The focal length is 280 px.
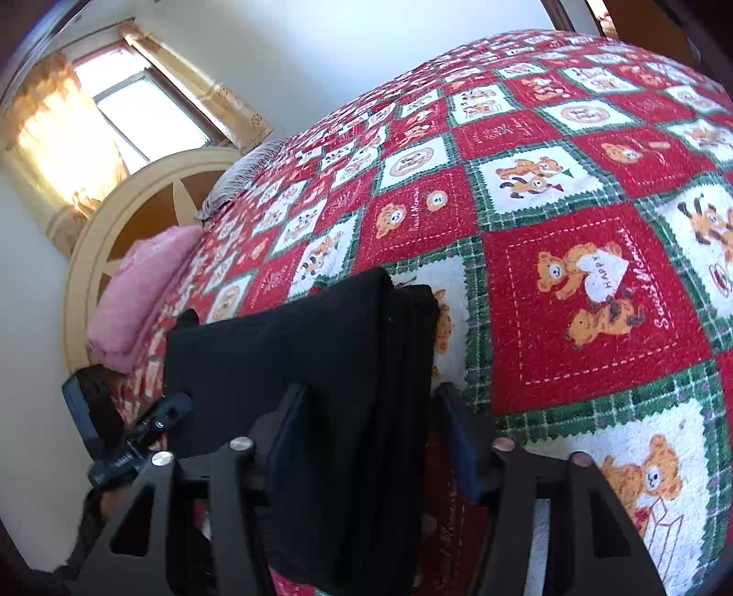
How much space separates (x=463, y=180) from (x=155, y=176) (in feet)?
5.22

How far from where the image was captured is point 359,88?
1703 mm

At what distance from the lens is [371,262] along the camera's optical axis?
19.2 centimetres

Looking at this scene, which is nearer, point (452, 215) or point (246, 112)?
point (452, 215)

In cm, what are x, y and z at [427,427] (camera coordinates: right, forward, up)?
(2.4, 10.9, -4.6)

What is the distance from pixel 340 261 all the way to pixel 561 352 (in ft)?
0.57

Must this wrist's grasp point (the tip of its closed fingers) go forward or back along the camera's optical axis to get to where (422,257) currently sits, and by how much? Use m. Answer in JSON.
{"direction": "forward", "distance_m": 0.036}

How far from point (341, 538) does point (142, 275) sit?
953 millimetres

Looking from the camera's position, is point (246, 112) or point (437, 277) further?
point (246, 112)

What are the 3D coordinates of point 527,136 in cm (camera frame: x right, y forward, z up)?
(13.4, 17.5, 15.1)

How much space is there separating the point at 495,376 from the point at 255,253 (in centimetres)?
36.5

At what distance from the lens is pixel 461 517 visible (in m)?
0.08

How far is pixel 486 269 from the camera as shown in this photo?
0.13 m

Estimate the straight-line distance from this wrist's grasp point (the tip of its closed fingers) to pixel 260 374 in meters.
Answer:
0.06

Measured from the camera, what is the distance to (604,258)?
9.2 cm

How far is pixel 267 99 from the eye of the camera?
5.867ft

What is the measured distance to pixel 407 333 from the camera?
12.4cm

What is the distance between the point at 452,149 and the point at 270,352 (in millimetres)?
235

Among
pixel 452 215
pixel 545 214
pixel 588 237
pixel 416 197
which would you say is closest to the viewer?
pixel 588 237

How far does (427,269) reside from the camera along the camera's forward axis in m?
0.16

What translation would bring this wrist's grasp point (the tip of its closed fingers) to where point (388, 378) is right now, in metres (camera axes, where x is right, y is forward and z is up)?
(0.007, -0.016, 0.011)

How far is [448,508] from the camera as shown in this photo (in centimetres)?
8.5

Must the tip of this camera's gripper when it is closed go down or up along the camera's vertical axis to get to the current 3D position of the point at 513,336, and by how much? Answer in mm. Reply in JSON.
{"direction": "up", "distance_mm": 28}

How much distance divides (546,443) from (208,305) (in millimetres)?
432

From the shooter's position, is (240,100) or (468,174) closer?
(468,174)

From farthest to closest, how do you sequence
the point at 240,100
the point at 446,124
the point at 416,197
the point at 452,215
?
1. the point at 240,100
2. the point at 446,124
3. the point at 416,197
4. the point at 452,215

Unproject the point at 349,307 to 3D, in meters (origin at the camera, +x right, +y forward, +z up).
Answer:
(-0.009, 0.129, 0.003)
